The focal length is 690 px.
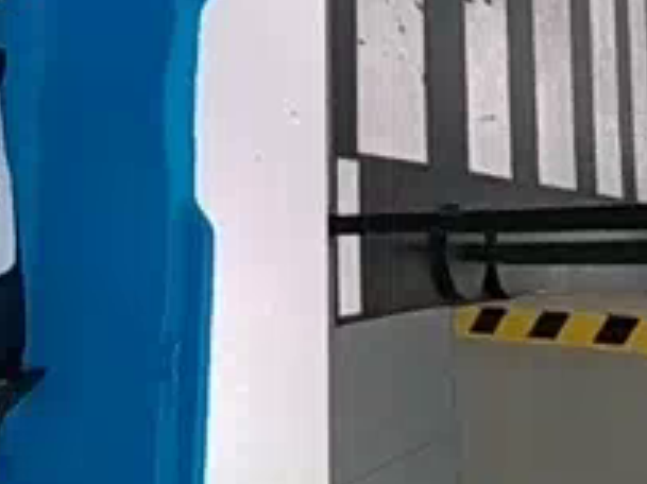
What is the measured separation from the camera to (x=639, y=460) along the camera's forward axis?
2006 mm

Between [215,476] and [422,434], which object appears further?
[422,434]

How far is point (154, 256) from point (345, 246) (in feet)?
5.19

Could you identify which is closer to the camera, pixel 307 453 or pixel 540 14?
pixel 307 453

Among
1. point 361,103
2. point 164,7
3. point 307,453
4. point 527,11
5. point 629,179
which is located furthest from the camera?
point 629,179

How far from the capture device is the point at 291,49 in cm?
39.9

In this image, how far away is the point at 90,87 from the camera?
0.25 m

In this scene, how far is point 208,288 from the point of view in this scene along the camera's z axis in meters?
0.24

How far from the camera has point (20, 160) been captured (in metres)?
0.25

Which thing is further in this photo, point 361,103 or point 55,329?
point 361,103

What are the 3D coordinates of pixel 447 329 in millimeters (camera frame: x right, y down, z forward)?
(387, 275, 2281)

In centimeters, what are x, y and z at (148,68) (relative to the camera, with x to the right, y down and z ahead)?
(-6.2, -6.1, 23.6)

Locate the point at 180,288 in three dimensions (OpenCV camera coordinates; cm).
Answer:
(-4.9, 1.5, 23.3)

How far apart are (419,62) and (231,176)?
1.93 meters

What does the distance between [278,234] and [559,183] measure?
10.243 ft

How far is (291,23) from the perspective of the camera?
0.40 meters

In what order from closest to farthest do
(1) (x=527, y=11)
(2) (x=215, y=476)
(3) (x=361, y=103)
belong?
(2) (x=215, y=476), (3) (x=361, y=103), (1) (x=527, y=11)

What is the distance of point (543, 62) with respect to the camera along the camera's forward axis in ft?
10.31

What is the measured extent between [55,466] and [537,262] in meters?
2.38

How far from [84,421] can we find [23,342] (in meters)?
0.04

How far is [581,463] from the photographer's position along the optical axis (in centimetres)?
209.1

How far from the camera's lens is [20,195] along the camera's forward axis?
25.3cm

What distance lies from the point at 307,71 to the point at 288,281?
127mm
